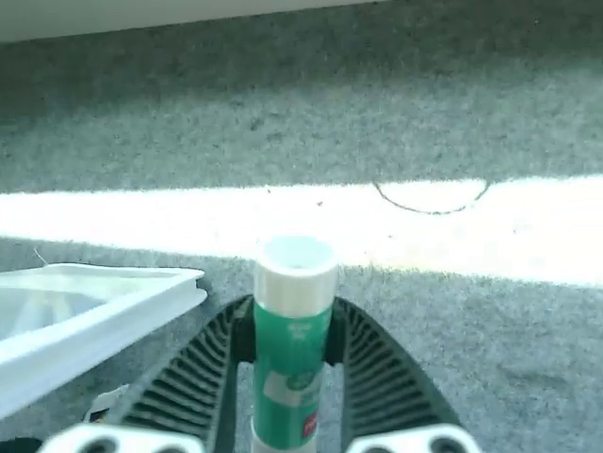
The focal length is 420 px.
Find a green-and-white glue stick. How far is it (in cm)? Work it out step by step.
Position in the image: (287, 310)
Endpoints: (257, 342), (323, 348)
Span in the image = √((323 − 257)² + (348 − 342)²) = 66 px
Actual span ≈ 1.8 cm
Distance from the camera = focal length × actual span ÷ span in the image = 420 × 1.8 ÷ 66 = 11.5 cm
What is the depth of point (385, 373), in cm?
9.4
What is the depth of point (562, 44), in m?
0.34
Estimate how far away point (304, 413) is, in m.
0.12
